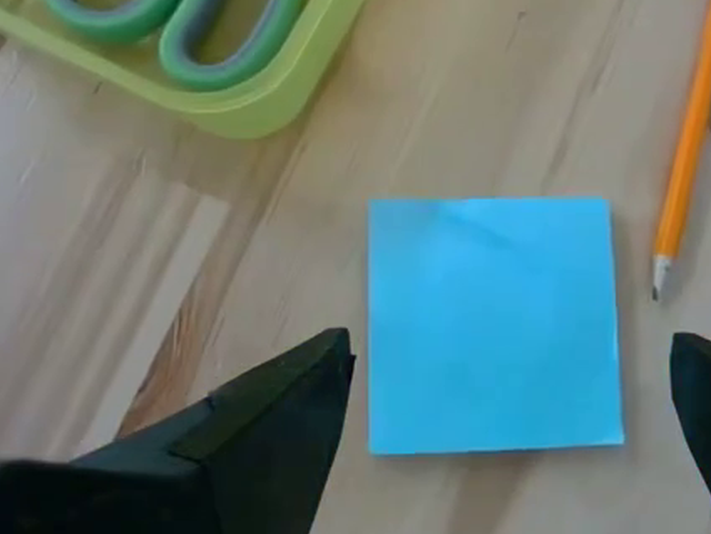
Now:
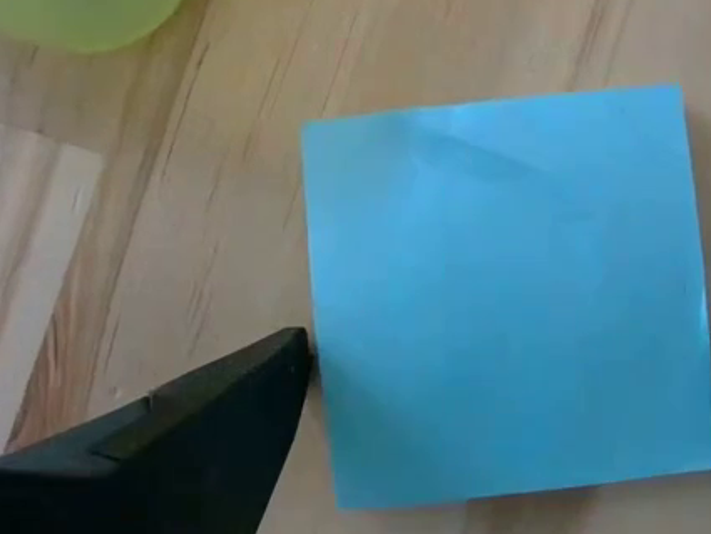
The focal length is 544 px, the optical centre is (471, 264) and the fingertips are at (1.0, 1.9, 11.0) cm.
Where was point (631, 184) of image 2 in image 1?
[573, 258]
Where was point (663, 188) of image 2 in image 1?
[592, 263]
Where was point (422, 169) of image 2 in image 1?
[446, 238]
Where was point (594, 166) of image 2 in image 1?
[551, 244]
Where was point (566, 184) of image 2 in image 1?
[533, 254]
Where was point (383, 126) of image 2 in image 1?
[423, 207]
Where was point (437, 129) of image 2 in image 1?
[457, 214]
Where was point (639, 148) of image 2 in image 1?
[579, 236]
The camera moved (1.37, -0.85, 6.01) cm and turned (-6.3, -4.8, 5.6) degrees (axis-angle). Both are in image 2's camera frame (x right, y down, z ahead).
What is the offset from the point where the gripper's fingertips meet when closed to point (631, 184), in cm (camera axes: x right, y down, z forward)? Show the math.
Same point in image 1: (573, 258)
Lens distortion: small
Corrected for the turn = (573, 258) rotated by (6.3, 4.8, -5.6) degrees = (618, 185)
Parallax in x = 618 - 631 = -13 px
Pixels from centre = 618 - 471 = 147 px
Depth = (focal length × move right - pixels from centre × move ahead) / parallax = (544 × 1.37 - 147 × 6.01) / (-13) = (745.28 - 883.47) / (-13) = -138.19 / (-13) = 10.6 cm
Right of the camera = (x - centre x) × depth / focal length = (631 - 471) × 10.6 / 544 = 3.1 cm
Down from the camera = (y - centre y) × depth / focal length = (184 - 264) × 10.6 / 544 = -1.6 cm
From the fingertips = (right, down, depth) - fingertips = (3.1, -1.6, 10.6) - (1.0, 1.9, 11.0) = (2.1, -3.5, -0.4) cm
Between the fingers? no
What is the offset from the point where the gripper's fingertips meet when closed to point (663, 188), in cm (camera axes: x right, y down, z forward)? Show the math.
Same point in image 1: (592, 263)
Lens distortion: small
Corrected for the turn = (592, 263) rotated by (6.3, 4.8, -5.6) degrees = (638, 188)
Parallax in x = 638 - 663 = -25 px
Pixels from centre = 638 - 471 = 167 px
Depth = (focal length × move right - pixels from centre × move ahead) / parallax = (544 × 1.37 - 167 × 6.01) / (-25) = (745.28 - 1003.67) / (-25) = -258.39 / (-25) = 10.3 cm
Right of the camera = (x - centre x) × depth / focal length = (663 - 471) × 10.3 / 544 = 3.6 cm
Down from the camera = (y - centre y) × depth / focal length = (188 - 264) × 10.3 / 544 = -1.4 cm
From the fingertips = (right, down, depth) - fingertips = (3.6, -1.4, 10.3) - (1.0, 1.9, 11.0) = (2.6, -3.3, -0.7) cm
Between the fingers? no
